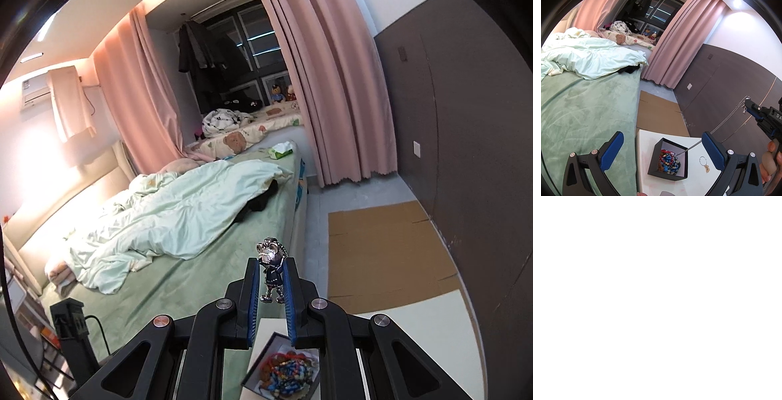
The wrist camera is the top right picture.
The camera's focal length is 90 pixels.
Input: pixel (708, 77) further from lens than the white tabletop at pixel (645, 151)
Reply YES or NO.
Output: YES
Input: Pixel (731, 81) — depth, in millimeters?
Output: Estimated at 775 millimeters.
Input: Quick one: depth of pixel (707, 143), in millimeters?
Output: It's 89 millimeters away.
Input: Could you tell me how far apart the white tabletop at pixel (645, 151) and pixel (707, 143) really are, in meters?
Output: I get 0.238 meters.
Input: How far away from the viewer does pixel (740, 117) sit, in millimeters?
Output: About 600 millimeters.
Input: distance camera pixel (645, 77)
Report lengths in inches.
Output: Maybe 62.9 inches.
